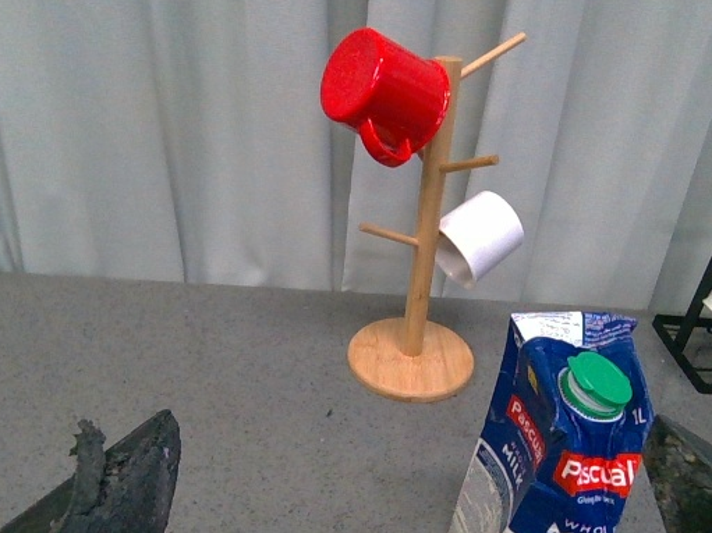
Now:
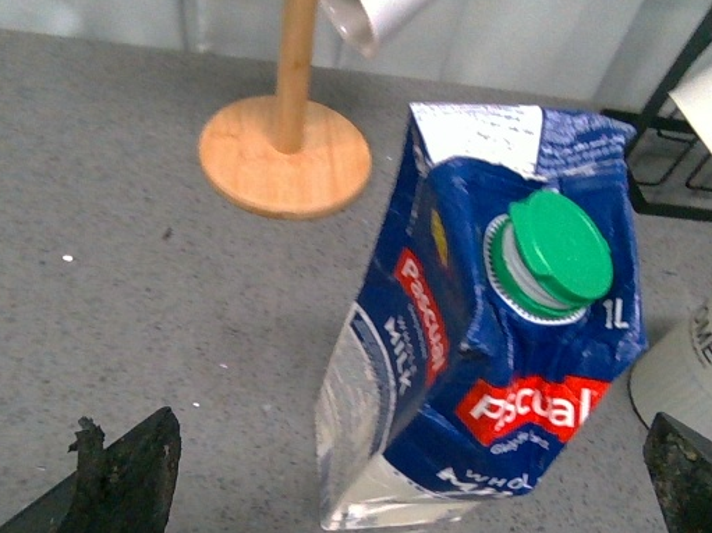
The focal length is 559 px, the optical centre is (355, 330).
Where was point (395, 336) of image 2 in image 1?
[509, 454]
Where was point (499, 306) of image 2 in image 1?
[570, 412]
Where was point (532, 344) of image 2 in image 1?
[593, 434]
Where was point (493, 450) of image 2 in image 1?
[579, 500]
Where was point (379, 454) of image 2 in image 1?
[506, 528]
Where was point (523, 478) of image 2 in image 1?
[602, 527]
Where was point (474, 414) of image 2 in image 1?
[563, 475]
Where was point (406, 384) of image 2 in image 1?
[519, 482]
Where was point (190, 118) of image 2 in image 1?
[339, 335]
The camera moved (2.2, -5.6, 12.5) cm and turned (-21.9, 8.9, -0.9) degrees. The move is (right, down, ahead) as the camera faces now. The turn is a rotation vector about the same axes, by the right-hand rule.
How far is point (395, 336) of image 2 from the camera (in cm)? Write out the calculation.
Match in image 1: (509, 454)
Lens distortion: small
With the camera's turn undone = (509, 454) rotated by (21.9, -8.9, 0.9) degrees = (416, 238)
Parallax in y = 238 - 336 = -98 px
Pixels from centre = 238 - 330 = -92 px
Depth = (focal length · move down - pixels from centre · move ahead) / parallax = (559 · (-5.6) - (-92) · 12.5) / (-98) = (-3130.4 - (-1150)) / (-98) = -1980.4 / (-98) = 20.2 cm
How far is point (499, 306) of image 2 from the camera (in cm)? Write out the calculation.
Match in image 1: (570, 412)
Lens distortion: small
With the camera's turn undone = (570, 412) rotated by (21.9, -8.9, 0.9) degrees = (477, 199)
Parallax in y = 199 - 306 = -107 px
Pixels from centre = 199 - 330 = -131 px
Depth = (focal length · move down - pixels from centre · move ahead) / parallax = (559 · (-5.6) - (-131) · 12.5) / (-107) = (-3130.4 - (-1637.5)) / (-107) = -1492.9 / (-107) = 14.0 cm
